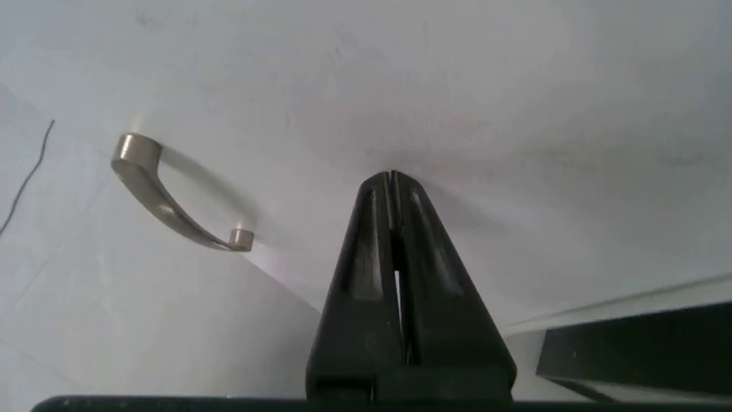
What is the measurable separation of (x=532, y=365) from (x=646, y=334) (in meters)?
0.40

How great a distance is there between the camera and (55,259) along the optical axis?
3.326 ft

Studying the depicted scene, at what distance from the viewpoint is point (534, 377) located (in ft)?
2.85

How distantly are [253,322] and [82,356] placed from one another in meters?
0.43

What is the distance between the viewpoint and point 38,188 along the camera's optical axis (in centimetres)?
109.8

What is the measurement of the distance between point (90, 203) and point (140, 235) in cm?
20.1

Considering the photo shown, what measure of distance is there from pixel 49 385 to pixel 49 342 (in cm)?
10.3

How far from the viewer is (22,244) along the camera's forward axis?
1031 mm

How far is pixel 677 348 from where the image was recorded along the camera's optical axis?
0.46 metres

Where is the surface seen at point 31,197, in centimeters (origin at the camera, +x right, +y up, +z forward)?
(-97.8, 2.2, 108.5)

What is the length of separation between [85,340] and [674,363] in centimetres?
119.7

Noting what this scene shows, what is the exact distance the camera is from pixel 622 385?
0.55 meters

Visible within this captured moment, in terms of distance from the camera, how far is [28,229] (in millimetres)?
1048

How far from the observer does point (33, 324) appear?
0.95 m

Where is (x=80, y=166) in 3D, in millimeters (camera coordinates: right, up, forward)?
(-866, 118, 1129)

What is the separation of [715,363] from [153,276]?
3.635ft

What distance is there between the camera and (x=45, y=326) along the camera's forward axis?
94.7cm

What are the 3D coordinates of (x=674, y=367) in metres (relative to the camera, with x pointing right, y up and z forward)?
(0.385, -0.202, 0.457)
